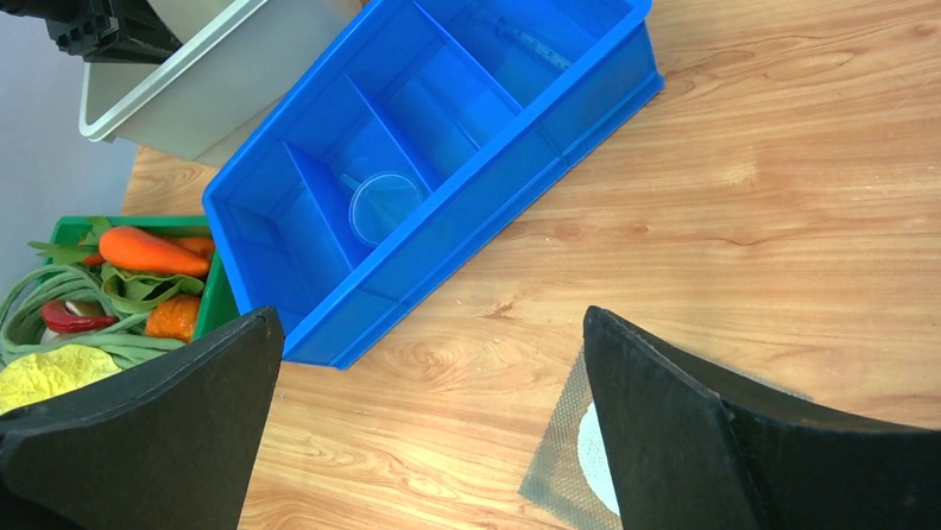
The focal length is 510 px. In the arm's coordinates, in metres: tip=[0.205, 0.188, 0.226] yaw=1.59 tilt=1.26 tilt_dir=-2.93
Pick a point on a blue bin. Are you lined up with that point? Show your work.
Blue bin: at (519, 80)
Going straight down, the gripper lands at: (604, 384)
Gap right in the image ≈ -0.036 m
Gap up in the image ≈ 0.237 m
Image right, in the arm's axes = (cos(yaw), sin(yaw)) = (cos(1.59), sin(1.59)) = (-0.019, 1.000)
Image up, in the arm's axes = (-sin(yaw), cos(yaw)) = (-1.000, -0.019)
Move = gap right · image right + gap up · image up = -0.036 · (-0.019, 1.000) + 0.237 · (-1.000, -0.019) = (-0.236, -0.041) m
Goal = tip + move = (0.205, 0.188) + (-0.236, -0.041) = (-0.031, 0.147) m
Length of the move = √((-0.236)² + (-0.041)²) = 0.240 m
Lined up (within 0.02 m)? 0.240 ≥ 0.02, so no
